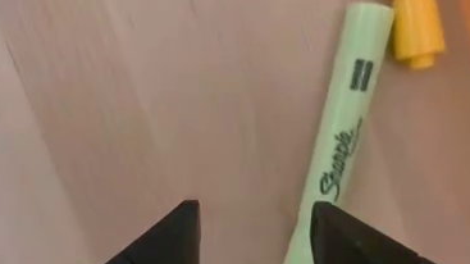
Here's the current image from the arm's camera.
(1) what's the side-to-side gap from the fingers to the pale yellow-green marker near 368,19
A rough figure will do. Use a full sentence.
Solution: The off-center distance of the pale yellow-green marker near 368,19 from the gripper centerline is 0.05 m right.
(2) Along the gripper's forward direction, how far do the fingertips have left to the pale yellow-green marker near 368,19? A rough figure will do. Use a full sentence.
Solution: In the pointing direction, the distance still to close between the jaws and the pale yellow-green marker near 368,19 is 0.07 m.
(3) Along the viewing direction, how far away is the yellow marker near 419,44? A rough figure will do. Use a full sentence.
Solution: The distance from the camera to the yellow marker near 419,44 is 0.16 m.
(4) how far left or right do the fingers have to go to be in line with the yellow marker near 419,44
A rough figure will do. Use a full sentence.
Solution: The lateral move that lines the hand up with the yellow marker near 419,44 is 0.07 m right.
